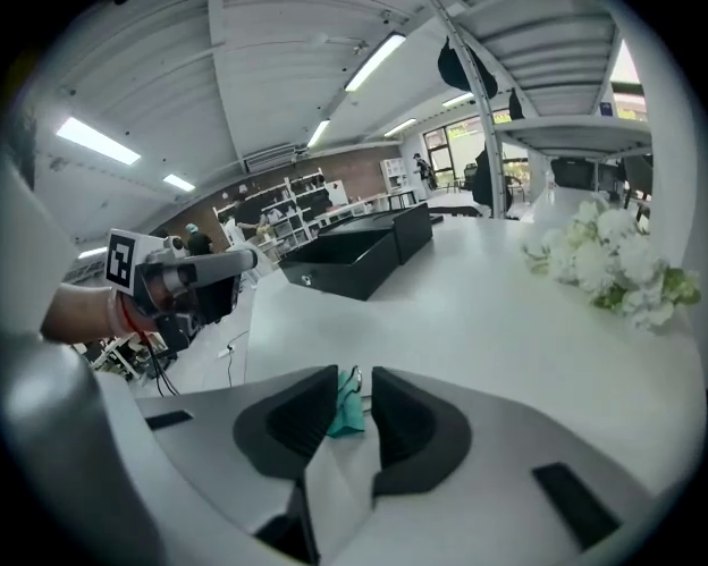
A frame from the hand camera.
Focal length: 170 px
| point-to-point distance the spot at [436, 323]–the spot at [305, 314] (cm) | 18.7 |
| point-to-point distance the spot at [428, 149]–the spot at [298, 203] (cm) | 438.9 |
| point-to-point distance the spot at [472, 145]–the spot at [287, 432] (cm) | 574.2 |
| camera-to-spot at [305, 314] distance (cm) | 25.9 |
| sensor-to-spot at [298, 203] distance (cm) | 438.4 |
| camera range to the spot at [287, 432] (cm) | 6.2 |
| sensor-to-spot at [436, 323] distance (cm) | 16.5 |
